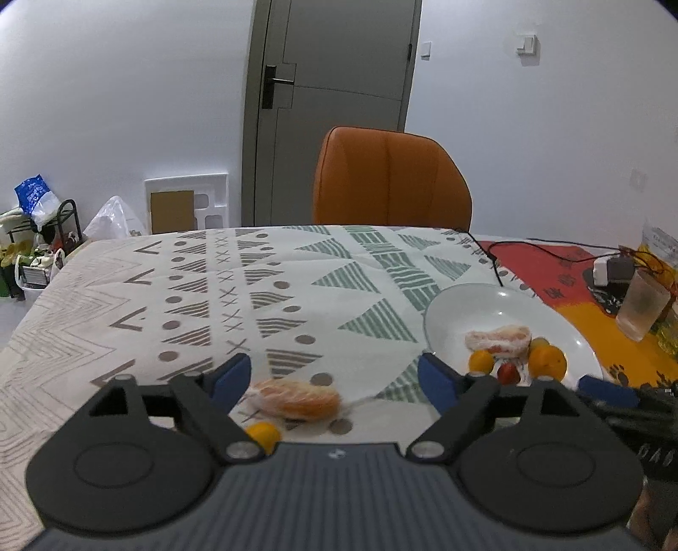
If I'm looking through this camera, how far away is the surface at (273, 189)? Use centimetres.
162.8 cm

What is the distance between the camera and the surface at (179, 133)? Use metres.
1.315 m

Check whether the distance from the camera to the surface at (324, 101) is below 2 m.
yes

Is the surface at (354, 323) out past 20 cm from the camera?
yes

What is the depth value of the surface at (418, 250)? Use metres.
0.479 m

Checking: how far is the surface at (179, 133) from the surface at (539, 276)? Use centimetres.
160.3 cm

